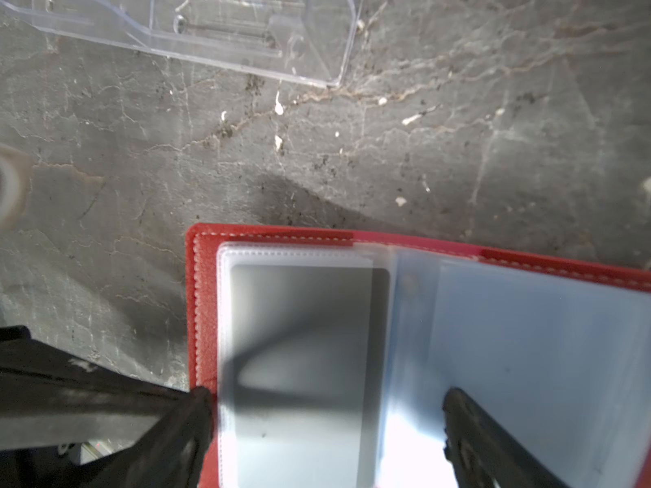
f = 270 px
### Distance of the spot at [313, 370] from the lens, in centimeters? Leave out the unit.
10

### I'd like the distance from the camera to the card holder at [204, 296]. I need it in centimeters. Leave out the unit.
10

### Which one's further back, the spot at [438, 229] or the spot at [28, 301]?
spot at [28, 301]

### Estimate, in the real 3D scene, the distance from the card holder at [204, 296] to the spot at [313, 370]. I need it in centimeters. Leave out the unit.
5

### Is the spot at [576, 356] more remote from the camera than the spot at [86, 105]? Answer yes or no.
no

